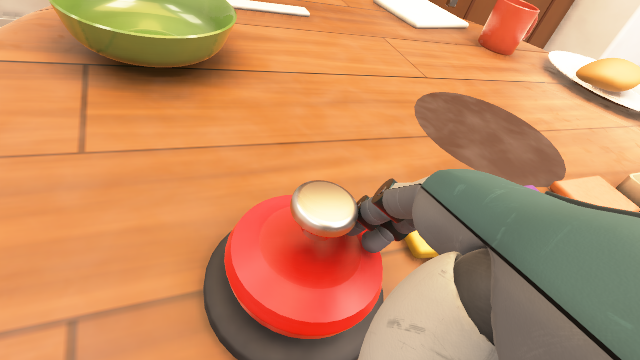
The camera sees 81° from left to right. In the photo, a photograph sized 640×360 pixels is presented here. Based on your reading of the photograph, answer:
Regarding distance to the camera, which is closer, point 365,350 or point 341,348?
point 365,350

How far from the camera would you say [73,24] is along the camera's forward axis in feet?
1.092

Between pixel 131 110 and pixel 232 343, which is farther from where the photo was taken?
pixel 131 110

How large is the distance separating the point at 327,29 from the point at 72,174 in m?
0.467

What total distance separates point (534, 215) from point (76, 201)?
272 mm

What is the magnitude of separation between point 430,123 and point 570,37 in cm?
194.4

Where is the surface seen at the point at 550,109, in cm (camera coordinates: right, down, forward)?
(36.7, -11.2, 59.3)

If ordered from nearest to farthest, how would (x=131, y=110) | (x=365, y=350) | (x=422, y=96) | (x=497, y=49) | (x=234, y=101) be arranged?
(x=365, y=350) < (x=131, y=110) < (x=234, y=101) < (x=422, y=96) < (x=497, y=49)

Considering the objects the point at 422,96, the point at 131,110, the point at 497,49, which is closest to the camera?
the point at 131,110

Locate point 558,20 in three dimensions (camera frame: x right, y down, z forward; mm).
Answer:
(1226, -820, 1914)

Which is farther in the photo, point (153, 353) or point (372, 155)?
point (372, 155)

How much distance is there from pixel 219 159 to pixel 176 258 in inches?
4.10

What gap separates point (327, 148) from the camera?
367 millimetres

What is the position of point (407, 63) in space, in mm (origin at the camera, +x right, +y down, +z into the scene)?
(139, -185, 590)

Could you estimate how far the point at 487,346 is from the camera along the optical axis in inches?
2.92

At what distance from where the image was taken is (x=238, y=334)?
7.89 inches

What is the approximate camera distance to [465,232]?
0.301 feet

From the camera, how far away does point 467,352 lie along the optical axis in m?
0.075

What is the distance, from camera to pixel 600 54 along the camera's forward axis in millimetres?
1780

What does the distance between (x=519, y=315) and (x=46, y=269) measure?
24.4cm

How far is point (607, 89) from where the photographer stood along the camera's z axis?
0.707 m

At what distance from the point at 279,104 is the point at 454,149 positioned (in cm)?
20.4

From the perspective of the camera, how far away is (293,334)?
0.189 m
